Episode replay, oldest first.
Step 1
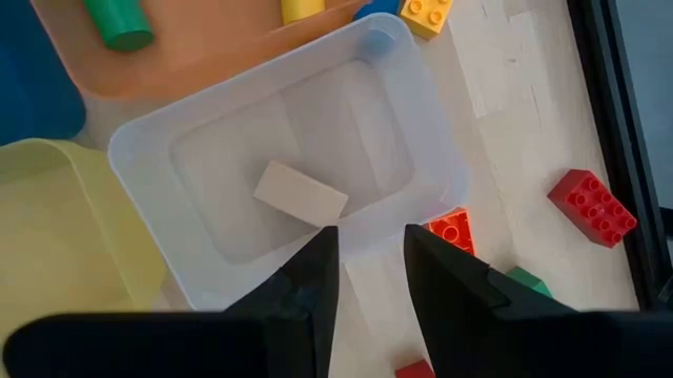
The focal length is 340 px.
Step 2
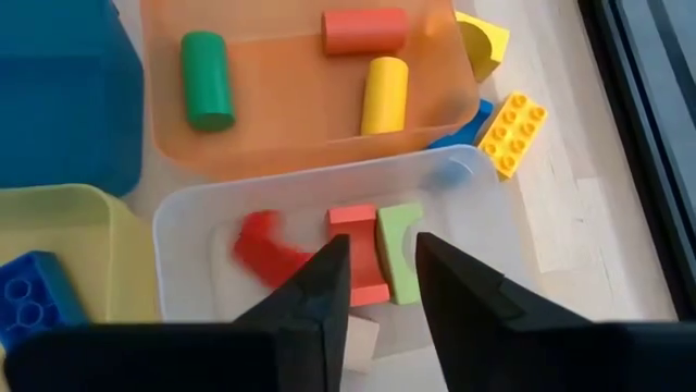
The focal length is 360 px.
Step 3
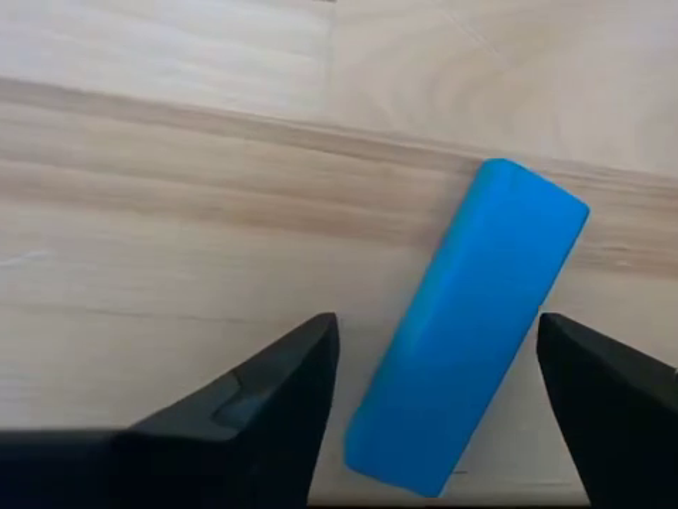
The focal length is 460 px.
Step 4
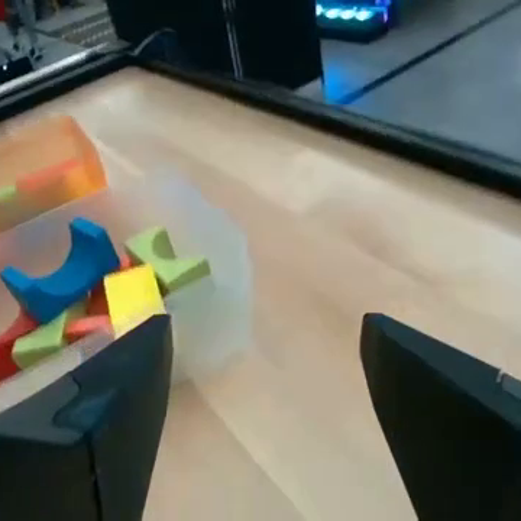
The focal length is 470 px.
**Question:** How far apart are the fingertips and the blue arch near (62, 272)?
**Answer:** 0.220m

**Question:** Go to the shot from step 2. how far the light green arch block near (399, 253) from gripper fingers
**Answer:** 0.115m

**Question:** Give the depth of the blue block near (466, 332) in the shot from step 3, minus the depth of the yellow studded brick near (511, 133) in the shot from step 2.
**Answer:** -0.158m

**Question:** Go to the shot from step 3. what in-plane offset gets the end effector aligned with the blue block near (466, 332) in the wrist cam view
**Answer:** right: 0.003m / up: 0.004m

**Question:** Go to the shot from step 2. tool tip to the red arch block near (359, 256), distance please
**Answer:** 0.127m

